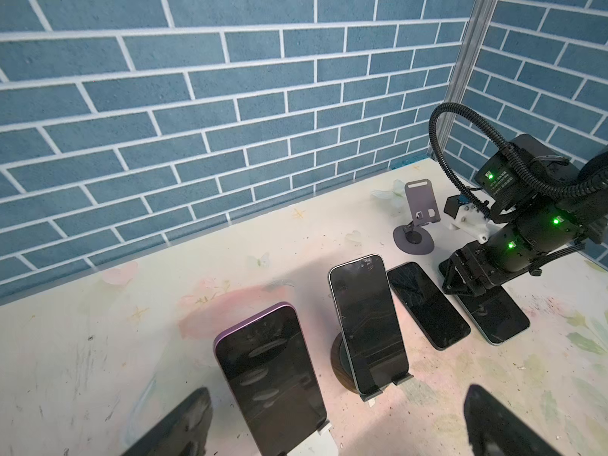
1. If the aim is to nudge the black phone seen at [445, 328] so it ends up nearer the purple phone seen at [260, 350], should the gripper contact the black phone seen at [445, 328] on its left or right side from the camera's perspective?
right
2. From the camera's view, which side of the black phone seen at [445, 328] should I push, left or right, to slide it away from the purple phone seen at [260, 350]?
left
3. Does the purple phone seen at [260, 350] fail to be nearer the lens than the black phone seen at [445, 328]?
no
